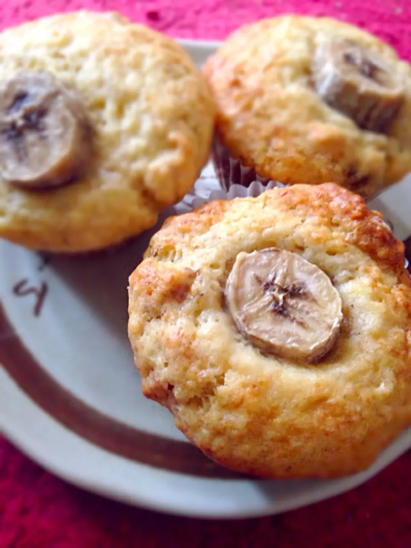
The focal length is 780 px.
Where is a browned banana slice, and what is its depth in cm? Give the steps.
Pixel: (284, 303)
Edges: (235, 263), (332, 345)
Size in the image = √((332 - 235)² + (345 - 263)²) = 127 px
Physical size ≈ 2.7 cm
Distance = focal length · physical size / size in the image = 780 · 2.7 / 127 = 16.6 cm
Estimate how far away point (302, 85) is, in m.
0.20
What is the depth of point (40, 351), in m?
0.20
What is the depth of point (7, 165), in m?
0.18
